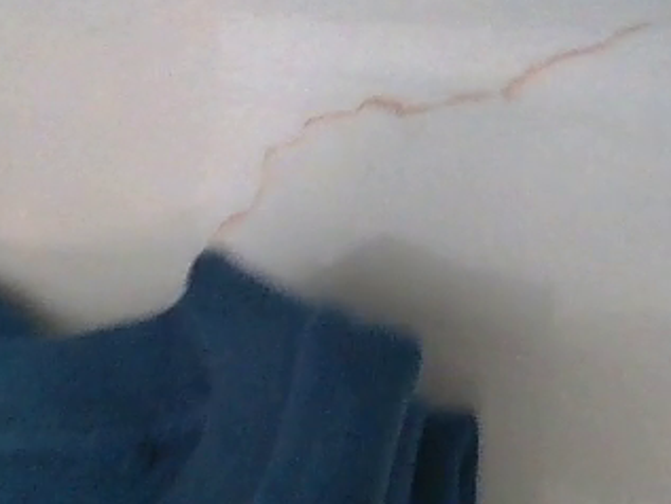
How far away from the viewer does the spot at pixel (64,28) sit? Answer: 0.190 meters.
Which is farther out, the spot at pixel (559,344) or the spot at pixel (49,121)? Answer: The spot at pixel (49,121).
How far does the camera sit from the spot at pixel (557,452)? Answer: 0.143 meters.
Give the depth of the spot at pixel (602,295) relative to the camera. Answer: 0.139 meters.
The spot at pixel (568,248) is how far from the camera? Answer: 0.141 meters.
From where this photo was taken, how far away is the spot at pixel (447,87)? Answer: 0.150 meters.
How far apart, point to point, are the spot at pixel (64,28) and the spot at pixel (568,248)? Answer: 0.122 meters.
